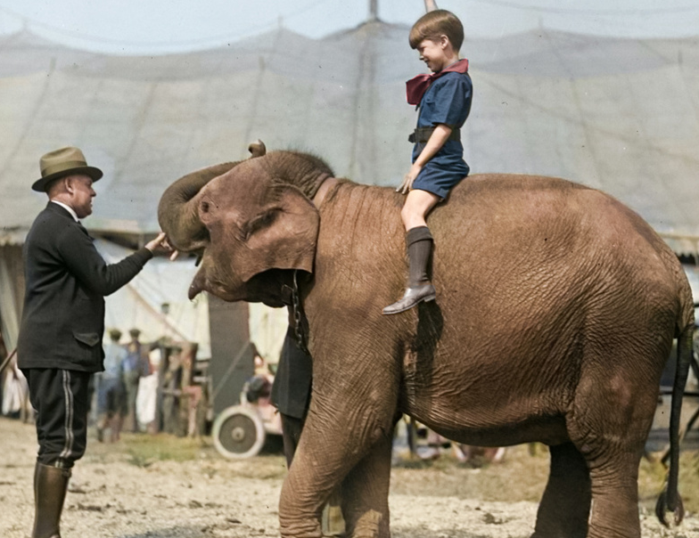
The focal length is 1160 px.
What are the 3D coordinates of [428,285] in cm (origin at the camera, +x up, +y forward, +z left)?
(-8, 565, -38)

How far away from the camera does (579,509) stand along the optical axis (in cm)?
636

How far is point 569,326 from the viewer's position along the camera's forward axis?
5.80 m

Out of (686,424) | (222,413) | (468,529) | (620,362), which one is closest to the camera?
(620,362)

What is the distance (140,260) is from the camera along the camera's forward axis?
6466 millimetres

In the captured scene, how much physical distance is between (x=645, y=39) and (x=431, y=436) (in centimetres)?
629

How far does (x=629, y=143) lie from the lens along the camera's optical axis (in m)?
14.7

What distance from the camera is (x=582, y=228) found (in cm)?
587

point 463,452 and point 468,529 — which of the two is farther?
point 463,452

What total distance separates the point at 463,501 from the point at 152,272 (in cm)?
639

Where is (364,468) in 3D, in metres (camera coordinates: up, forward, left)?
(-1.07, 6.24, -0.08)

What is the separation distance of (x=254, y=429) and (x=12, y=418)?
5721mm

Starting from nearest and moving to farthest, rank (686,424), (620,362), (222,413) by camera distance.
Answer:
(620,362), (686,424), (222,413)

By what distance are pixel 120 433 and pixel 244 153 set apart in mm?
3897

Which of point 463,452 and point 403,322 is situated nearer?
point 403,322

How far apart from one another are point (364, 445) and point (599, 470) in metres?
1.20

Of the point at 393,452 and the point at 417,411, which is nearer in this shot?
the point at 417,411

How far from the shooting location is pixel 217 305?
14299 mm

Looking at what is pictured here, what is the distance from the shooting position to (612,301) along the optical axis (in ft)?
19.0

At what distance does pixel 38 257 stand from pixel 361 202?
181 centimetres

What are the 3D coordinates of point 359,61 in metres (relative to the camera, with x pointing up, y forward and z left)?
(2.81, 15.63, -0.14)

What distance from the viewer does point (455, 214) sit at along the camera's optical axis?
5894 millimetres

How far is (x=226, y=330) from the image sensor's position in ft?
46.7
